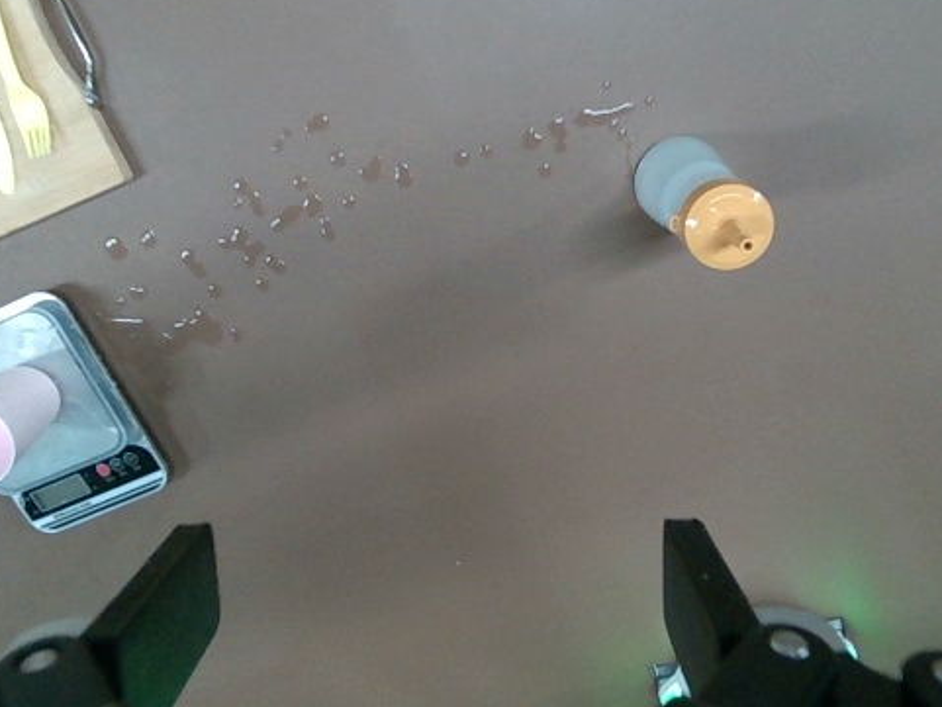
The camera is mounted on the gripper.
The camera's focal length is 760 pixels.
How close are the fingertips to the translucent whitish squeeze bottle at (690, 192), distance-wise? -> 35.2 cm
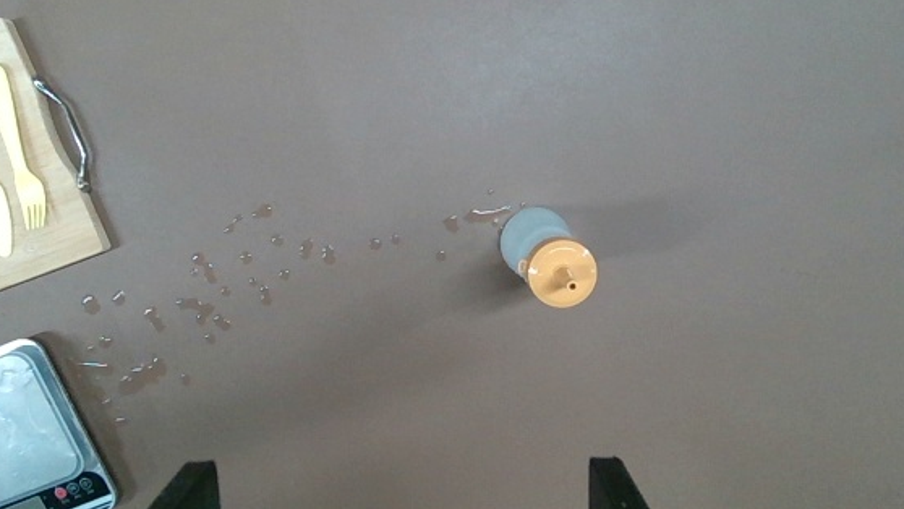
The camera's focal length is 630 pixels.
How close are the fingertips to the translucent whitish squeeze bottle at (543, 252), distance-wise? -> 32.9 cm
